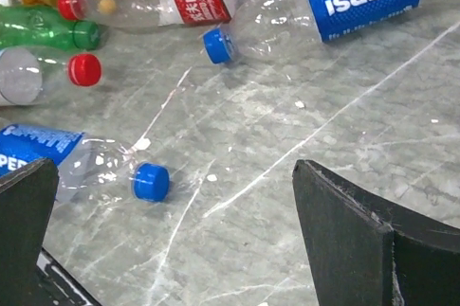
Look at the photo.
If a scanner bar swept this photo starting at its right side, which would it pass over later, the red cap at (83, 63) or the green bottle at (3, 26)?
the green bottle
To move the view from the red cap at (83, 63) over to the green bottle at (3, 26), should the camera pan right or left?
left
